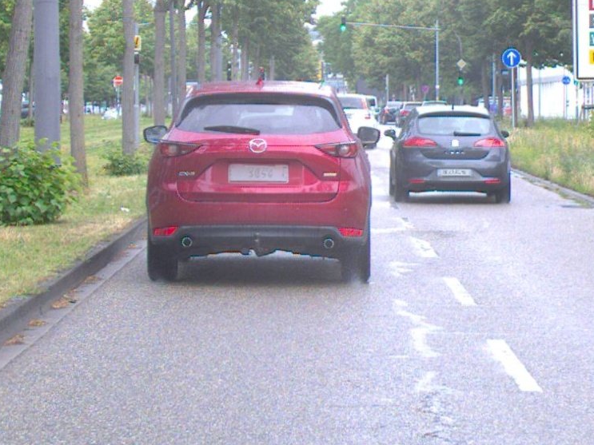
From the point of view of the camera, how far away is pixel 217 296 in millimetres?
20357

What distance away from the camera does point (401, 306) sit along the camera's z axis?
19743 mm

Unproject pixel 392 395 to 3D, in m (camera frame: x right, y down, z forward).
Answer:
(0.50, 0.90, 14.35)

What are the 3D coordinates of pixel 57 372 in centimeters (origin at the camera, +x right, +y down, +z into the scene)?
(-130, 81, 1492)

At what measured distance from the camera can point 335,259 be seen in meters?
22.0

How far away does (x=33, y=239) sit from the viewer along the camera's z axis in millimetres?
24494

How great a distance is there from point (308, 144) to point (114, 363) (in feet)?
19.4

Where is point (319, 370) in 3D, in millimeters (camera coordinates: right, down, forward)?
(122, 814, 15194)

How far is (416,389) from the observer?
14.3 m

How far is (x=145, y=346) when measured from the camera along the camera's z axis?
54.5 ft

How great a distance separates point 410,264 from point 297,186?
3.58 meters

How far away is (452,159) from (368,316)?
69.5ft

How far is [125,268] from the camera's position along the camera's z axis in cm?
2392

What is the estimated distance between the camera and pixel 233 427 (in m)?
12.7

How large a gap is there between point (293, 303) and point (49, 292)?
6.76 ft

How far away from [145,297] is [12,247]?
306cm

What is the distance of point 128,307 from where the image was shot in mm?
19405
